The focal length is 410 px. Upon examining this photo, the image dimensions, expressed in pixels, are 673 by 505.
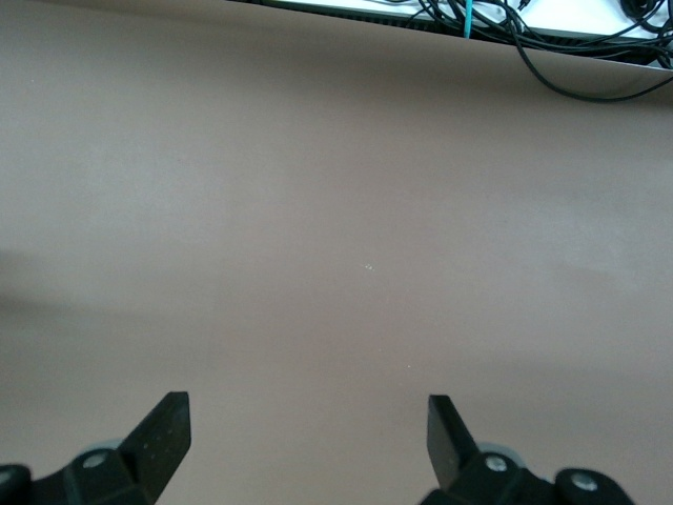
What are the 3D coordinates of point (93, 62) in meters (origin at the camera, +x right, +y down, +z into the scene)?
(-0.348, -0.271, 0.569)

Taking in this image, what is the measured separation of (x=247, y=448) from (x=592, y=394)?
48.5cm

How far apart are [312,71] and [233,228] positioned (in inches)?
9.70

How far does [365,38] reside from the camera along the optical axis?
1.859 feet

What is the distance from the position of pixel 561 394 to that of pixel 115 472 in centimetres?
60.1

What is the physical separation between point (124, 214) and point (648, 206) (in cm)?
73.1

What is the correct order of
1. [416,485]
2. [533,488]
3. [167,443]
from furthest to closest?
[416,485]
[167,443]
[533,488]

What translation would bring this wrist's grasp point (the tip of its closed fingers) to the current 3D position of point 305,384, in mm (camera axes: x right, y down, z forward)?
(-36, 120, 398)

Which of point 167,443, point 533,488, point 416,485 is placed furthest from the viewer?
point 416,485

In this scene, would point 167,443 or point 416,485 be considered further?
point 416,485

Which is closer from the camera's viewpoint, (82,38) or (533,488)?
(533,488)

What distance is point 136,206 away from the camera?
0.567 metres

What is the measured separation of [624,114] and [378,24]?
36.6 centimetres

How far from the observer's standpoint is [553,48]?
569 millimetres

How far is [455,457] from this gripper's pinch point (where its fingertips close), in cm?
6.7

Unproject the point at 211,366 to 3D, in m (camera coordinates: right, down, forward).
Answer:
(-0.177, 0.156, 0.563)

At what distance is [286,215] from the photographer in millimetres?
565

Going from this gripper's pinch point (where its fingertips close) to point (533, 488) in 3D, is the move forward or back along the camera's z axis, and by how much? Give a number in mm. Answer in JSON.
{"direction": "back", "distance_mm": 63}

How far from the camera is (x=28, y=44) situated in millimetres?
570

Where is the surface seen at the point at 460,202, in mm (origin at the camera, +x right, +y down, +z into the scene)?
(167, -72, 563)

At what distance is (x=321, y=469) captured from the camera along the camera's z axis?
56.1 cm

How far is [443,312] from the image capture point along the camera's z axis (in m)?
0.561

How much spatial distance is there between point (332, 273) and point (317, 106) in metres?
0.232

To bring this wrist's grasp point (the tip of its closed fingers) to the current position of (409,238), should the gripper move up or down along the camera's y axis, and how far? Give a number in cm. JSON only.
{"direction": "up", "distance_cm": 8.2}

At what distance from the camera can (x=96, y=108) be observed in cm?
56.8

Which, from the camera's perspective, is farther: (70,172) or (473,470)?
(70,172)

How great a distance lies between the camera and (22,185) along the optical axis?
0.568 meters
